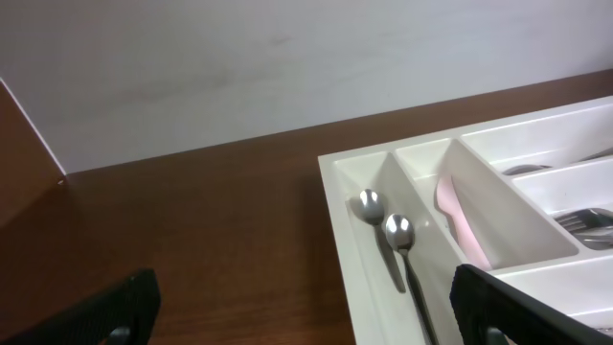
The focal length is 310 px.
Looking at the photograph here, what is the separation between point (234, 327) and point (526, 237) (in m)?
0.271

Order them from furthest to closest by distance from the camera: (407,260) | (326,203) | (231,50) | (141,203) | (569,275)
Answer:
(231,50) → (141,203) → (326,203) → (407,260) → (569,275)

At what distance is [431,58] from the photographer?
561 mm

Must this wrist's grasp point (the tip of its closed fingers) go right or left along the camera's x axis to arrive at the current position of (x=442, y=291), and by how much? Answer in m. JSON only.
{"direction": "right", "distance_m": 0.115}

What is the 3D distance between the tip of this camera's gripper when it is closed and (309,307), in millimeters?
206

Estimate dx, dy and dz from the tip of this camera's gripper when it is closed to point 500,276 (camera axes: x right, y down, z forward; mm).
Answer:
(138, 40, 124)

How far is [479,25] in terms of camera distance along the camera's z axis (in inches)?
21.06

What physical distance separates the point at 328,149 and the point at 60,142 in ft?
1.768

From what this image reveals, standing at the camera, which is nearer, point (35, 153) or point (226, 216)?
point (226, 216)

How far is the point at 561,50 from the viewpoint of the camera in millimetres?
557

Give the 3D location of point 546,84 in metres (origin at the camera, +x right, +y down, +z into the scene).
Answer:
(0.443, -0.164, 0.571)

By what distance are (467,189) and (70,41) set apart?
67.1 centimetres

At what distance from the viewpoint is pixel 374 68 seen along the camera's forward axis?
1.859ft

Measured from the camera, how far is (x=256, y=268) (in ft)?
1.095

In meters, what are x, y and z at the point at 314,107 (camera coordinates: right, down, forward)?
(0.014, -0.126, 0.599)

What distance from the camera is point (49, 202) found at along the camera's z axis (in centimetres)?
56.2

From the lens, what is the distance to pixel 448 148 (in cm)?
39.0

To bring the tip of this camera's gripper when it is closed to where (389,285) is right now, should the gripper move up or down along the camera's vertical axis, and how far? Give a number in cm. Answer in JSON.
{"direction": "down", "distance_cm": 6.8}

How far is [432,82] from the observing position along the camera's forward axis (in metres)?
0.582

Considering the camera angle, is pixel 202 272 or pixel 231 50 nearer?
pixel 202 272

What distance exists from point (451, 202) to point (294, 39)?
37.6cm

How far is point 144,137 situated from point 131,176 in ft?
0.282

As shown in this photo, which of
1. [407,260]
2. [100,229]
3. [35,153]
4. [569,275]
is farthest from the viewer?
[35,153]

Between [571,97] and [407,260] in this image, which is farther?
[571,97]

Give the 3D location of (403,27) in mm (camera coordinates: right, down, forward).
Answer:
(166, -252, 534)

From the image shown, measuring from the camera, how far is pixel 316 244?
1.132ft

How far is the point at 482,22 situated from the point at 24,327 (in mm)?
764
